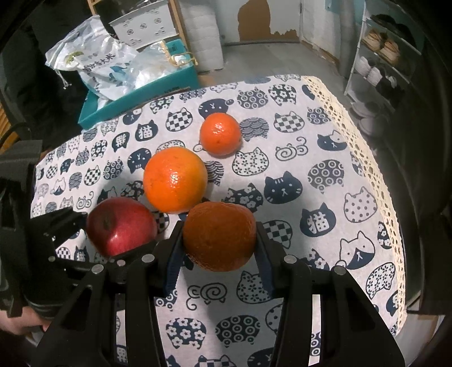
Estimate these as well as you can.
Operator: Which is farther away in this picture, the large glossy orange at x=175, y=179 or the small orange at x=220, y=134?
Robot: the small orange
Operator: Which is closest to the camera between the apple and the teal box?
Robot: the apple
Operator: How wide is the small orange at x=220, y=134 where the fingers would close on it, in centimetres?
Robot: 4.6 centimetres
